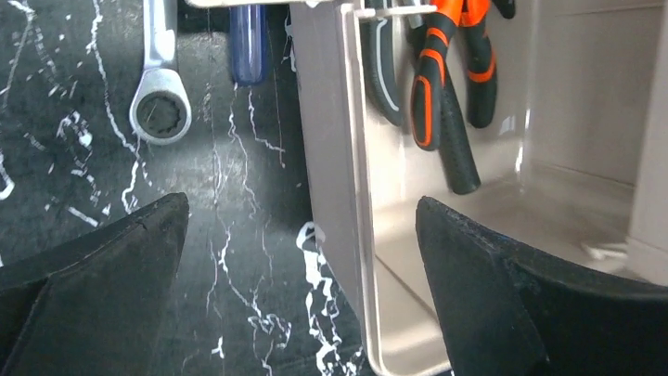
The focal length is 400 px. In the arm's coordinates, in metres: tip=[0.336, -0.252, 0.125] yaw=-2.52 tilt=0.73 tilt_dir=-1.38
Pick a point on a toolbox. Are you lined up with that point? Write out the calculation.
Toolbox: pixel (598, 110)
Going straight down, the gripper lands at: (241, 150)
Error right in the picture ≈ 0.230 m
Error up in the picture ≈ 0.022 m
Picture right, in the arm's axes = (cos(yaw), sin(yaw)) = (cos(-2.52), sin(-2.52)) = (-0.813, -0.582)
Picture up, in the arm's axes = (-sin(yaw), cos(yaw)) = (0.582, -0.813)
Move = error right × picture right + error up × picture up = 0.230 × (-0.813, -0.582) + 0.022 × (0.582, -0.813) = (-0.174, -0.152) m
Goal = tip + move = (0.336, -0.252) + (-0.174, -0.152) = (0.162, -0.404) m
Length of the move = √((-0.174)² + (-0.152)²) = 0.231 m
Lined up (within 0.02 m)? 0.231 ≥ 0.02, so no
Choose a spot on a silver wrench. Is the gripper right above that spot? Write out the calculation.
Silver wrench: pixel (159, 116)
Going straight down, the gripper lands at: (241, 150)
Error right in the picture ≈ -0.046 m
Error up in the picture ≈ 0.023 m
Picture right, in the arm's axes = (cos(yaw), sin(yaw)) = (cos(-2.52), sin(-2.52)) = (-0.813, -0.582)
Picture up, in the arm's axes = (-sin(yaw), cos(yaw)) = (0.582, -0.813)
Move = error right × picture right + error up × picture up = -0.046 × (-0.813, -0.582) + 0.023 × (0.582, -0.813) = (0.051, 0.008) m
Goal = tip + move = (0.336, -0.252) + (0.051, 0.008) = (0.387, -0.244) m
Length of the move = √(0.051² + 0.008²) = 0.052 m
Lined up (within 0.02 m)? 0.052 ≥ 0.02, so no
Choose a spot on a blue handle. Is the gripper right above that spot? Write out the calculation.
Blue handle: pixel (246, 16)
Going straight down, the gripper lands at: (241, 150)
Error right in the picture ≈ 0.002 m
Error up in the picture ≈ 0.076 m
Picture right, in the arm's axes = (cos(yaw), sin(yaw)) = (cos(-2.52), sin(-2.52)) = (-0.813, -0.582)
Picture up, in the arm's axes = (-sin(yaw), cos(yaw)) = (0.582, -0.813)
Move = error right × picture right + error up × picture up = 0.002 × (-0.813, -0.582) + 0.076 × (0.582, -0.813) = (0.043, -0.063) m
Goal = tip + move = (0.336, -0.252) + (0.043, -0.063) = (0.379, -0.315) m
Length of the move = √(0.043² + (-0.063)²) = 0.076 m
Lined up (within 0.02 m)? 0.076 ≥ 0.02, so no
